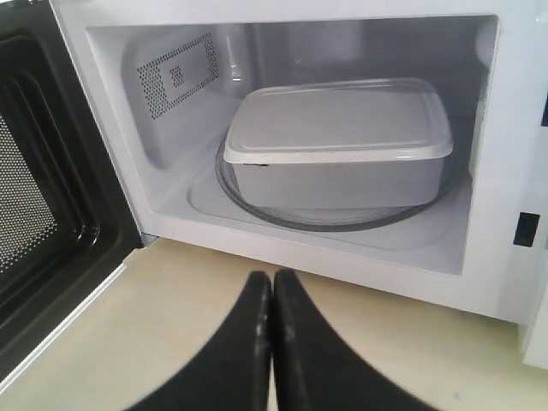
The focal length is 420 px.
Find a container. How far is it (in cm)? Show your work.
Pixel: (364, 143)
Edge pixels: (225, 149), (452, 140)
Size in pixels = sqrt((452 - 225)**2 + (149 - 140)**2) = 227 px
Real size ~ 18.0 cm
Depth = focal length * real size / size in pixels = 420 * 18.0 / 227 = 33.3 cm
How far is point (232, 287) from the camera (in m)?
0.39
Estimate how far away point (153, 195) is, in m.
0.41
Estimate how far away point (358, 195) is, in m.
0.35
